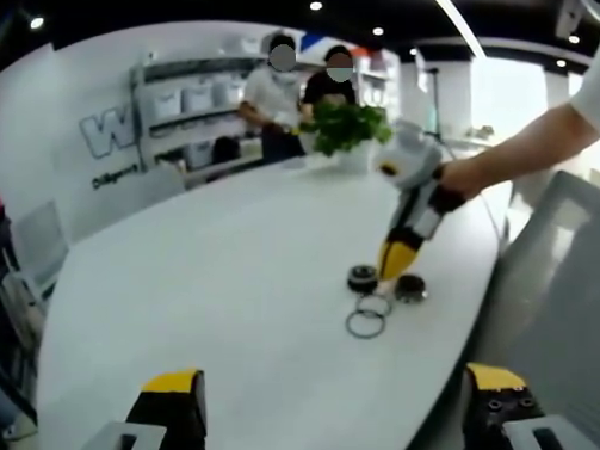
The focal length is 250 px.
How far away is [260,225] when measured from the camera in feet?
1.89

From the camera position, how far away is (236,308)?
1.035 ft

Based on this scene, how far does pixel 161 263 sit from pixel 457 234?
59.8cm

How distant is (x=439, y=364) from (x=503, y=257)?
0.829ft

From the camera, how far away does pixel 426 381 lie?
17.7cm

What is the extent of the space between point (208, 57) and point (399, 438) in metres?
2.58

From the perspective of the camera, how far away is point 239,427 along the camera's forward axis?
0.16 metres

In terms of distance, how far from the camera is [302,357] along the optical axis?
0.23 metres

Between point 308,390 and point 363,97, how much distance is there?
13.862ft

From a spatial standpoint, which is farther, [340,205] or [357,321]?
[340,205]

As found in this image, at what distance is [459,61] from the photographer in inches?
141.88

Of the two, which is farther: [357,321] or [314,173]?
[314,173]

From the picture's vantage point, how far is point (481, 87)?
348.4 centimetres

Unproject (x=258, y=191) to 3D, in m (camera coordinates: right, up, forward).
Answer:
(-0.145, 0.117, 0.873)

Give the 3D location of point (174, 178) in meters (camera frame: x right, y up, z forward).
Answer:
(-0.678, 0.264, 1.245)

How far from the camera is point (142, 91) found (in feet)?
5.11

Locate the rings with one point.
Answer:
(365,318)

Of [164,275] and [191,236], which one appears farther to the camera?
[191,236]
